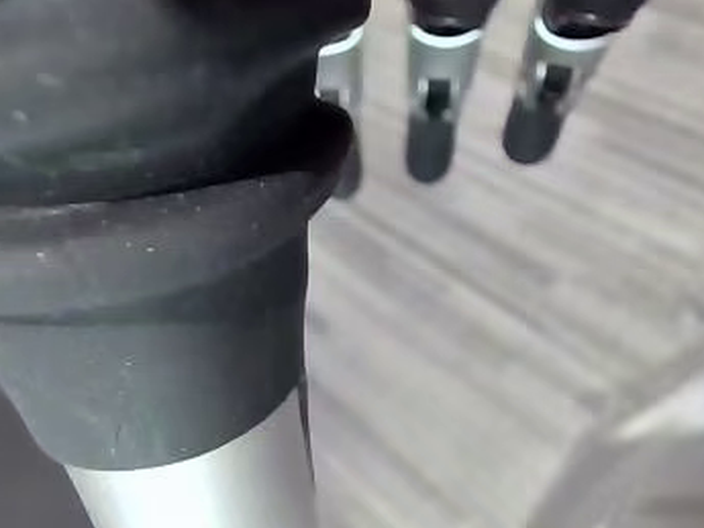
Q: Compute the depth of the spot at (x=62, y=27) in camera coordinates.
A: about 4.2cm
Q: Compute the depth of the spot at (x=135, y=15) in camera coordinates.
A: about 4.3cm
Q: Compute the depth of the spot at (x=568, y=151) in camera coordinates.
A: about 65.3cm
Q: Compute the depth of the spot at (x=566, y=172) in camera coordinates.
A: about 65.3cm
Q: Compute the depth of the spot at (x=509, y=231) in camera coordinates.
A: about 68.3cm
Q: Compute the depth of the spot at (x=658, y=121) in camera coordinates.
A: about 60.4cm
